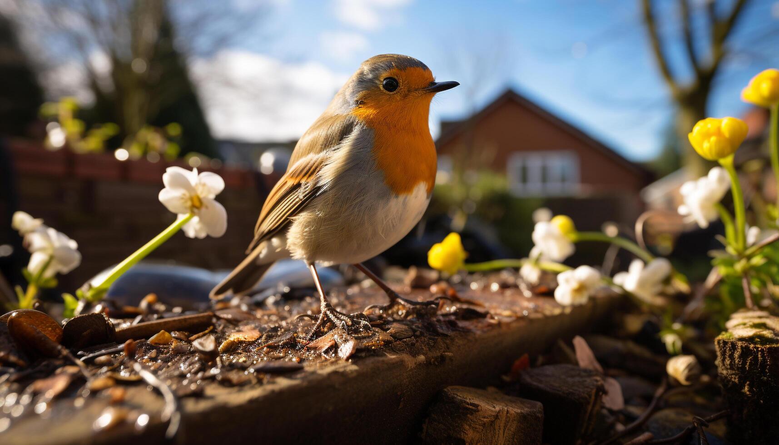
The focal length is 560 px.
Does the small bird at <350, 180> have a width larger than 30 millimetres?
Yes
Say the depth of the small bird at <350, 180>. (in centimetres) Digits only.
22.6
